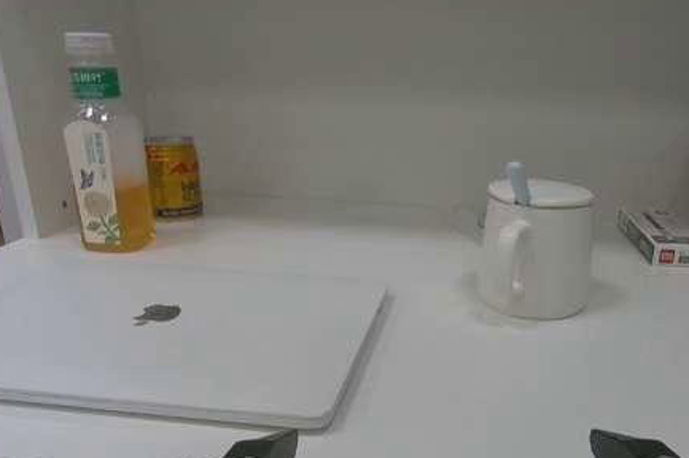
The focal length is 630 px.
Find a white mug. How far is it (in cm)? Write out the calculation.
Position in the image: (535, 250)
Opposite edges: (530, 316), (545, 180)
Size in pixels = sqrt((545 - 530)**2 + (316 - 180)**2) = 137 px
True size ~ 10.9 cm
Distance from the camera = focal length * true size / size in pixels = 630 * 10.9 / 137 = 50.1 cm
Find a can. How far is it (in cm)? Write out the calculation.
Position in the image: (175, 185)
Opposite edges: (170, 137), (178, 217)
Size in pixels = sqrt((178 - 170)**2 + (217 - 137)**2) = 80 px
True size ~ 9.0 cm
Distance from the camera = focal length * true size / size in pixels = 630 * 9.0 / 80 = 70.9 cm
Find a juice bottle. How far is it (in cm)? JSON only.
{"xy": [104, 142], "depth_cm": 57.3}
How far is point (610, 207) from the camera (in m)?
0.787
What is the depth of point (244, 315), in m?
0.457
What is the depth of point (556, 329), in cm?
48.0
